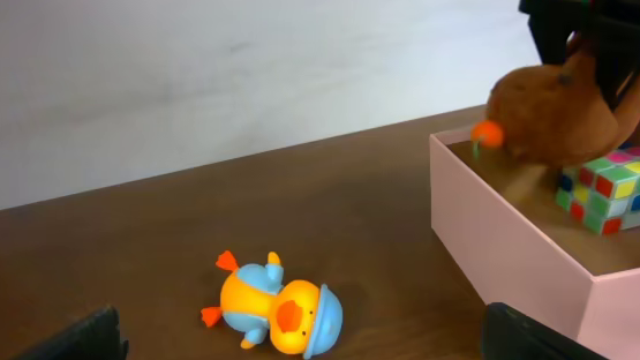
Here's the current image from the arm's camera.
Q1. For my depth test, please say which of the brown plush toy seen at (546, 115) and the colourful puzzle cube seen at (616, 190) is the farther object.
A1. the colourful puzzle cube

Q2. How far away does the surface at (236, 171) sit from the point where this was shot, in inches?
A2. roughly 22.8 in

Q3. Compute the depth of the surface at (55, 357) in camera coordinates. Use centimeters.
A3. roughly 6.7 cm

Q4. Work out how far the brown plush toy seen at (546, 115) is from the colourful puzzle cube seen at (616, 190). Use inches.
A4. roughly 4.6 in

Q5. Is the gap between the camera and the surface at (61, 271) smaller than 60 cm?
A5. yep

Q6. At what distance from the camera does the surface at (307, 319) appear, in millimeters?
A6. roughly 265 mm

